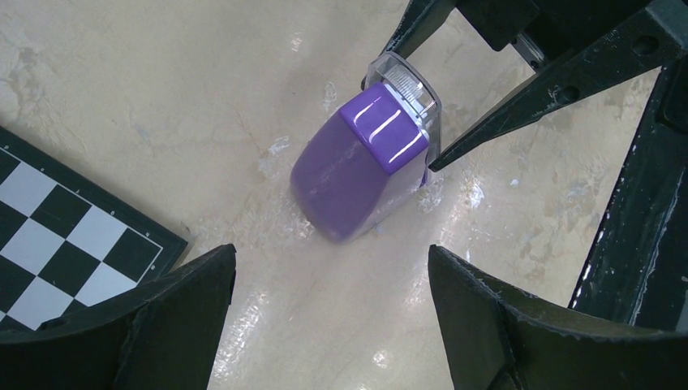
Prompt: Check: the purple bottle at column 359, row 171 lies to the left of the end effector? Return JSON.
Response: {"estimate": false}

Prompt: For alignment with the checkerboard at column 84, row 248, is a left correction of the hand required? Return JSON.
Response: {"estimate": true}

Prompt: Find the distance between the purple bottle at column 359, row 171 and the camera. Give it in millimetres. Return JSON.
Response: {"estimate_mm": 170}

